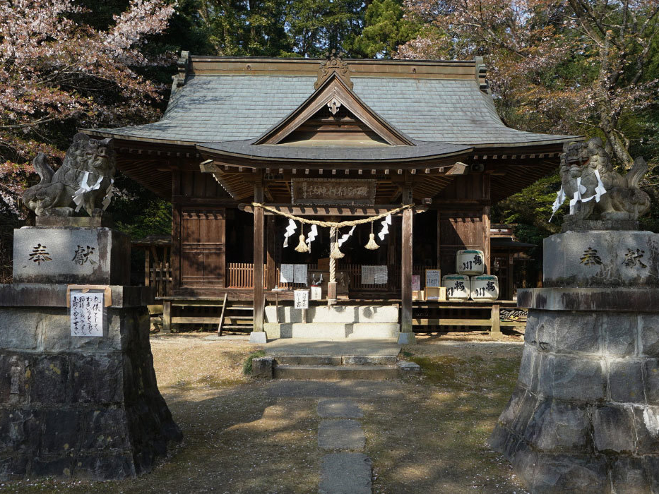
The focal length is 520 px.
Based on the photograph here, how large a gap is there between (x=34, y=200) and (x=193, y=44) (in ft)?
62.1

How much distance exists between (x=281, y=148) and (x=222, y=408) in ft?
21.0

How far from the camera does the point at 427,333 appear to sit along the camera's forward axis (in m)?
13.8

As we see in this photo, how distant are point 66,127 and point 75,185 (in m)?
13.3

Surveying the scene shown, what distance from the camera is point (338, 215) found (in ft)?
39.8

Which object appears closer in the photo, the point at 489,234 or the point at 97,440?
the point at 97,440

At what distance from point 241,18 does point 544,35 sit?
727 inches

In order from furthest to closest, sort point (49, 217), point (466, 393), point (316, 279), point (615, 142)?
point (615, 142), point (316, 279), point (466, 393), point (49, 217)

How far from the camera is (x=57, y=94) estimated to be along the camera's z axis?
45.1 ft

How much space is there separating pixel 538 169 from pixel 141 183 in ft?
37.5

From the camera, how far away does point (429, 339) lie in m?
12.6

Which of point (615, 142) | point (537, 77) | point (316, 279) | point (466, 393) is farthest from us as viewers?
point (537, 77)

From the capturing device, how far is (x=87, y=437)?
477 centimetres

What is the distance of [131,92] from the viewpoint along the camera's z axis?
1642 centimetres

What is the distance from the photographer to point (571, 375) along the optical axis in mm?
4550

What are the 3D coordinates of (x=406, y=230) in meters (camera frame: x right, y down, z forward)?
(1.76, -0.38, 11.90)

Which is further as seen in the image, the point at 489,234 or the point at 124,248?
the point at 489,234

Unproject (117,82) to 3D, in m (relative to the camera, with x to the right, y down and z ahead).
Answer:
(-6.26, -4.86, 15.57)

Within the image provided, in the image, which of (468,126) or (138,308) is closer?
(138,308)

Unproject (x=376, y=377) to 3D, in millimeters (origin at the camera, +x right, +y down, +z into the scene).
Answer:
(823, 2274, 9047)

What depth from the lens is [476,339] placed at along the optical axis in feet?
42.1

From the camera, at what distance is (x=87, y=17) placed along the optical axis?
714 inches

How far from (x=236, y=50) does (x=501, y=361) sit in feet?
85.7
